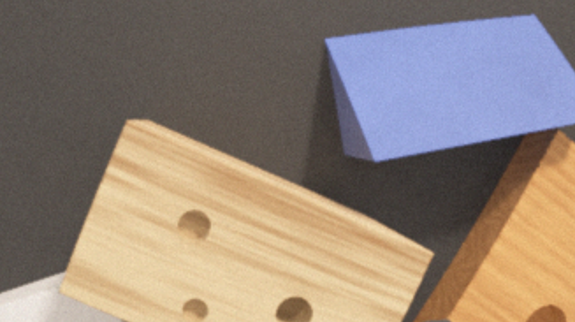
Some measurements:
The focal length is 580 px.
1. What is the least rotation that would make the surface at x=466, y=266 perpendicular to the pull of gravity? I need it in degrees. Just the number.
90
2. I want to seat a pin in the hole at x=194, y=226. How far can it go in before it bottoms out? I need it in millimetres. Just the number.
5
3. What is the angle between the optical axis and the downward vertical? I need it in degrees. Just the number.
10
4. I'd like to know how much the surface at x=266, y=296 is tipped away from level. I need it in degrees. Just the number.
0
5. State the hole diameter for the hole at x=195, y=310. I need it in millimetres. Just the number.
7
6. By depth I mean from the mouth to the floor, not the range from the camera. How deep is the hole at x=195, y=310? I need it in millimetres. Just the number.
4
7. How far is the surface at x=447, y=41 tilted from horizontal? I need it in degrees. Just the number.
40
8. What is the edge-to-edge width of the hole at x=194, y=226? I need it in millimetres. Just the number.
9
